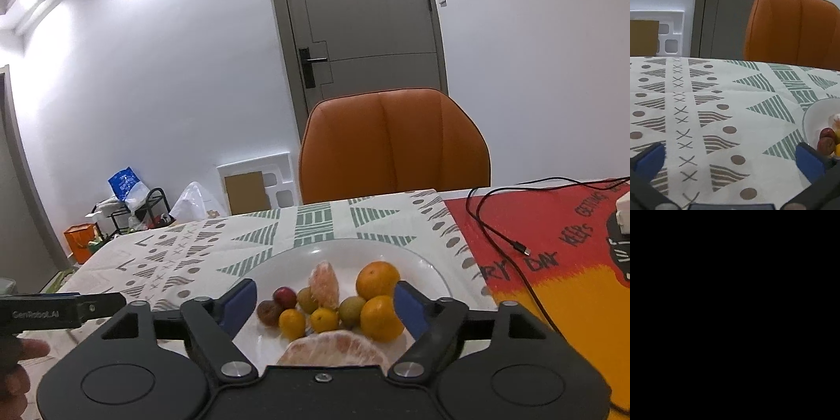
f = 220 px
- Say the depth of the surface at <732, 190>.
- about 22.5 cm
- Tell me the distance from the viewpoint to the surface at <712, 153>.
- about 25.5 cm
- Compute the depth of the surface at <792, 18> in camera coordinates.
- about 69.5 cm
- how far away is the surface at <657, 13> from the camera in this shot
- about 142.0 cm
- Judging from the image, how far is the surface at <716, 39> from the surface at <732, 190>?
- about 155.7 cm
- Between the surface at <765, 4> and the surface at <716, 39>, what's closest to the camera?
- the surface at <765, 4>
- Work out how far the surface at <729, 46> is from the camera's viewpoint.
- about 170.8 cm
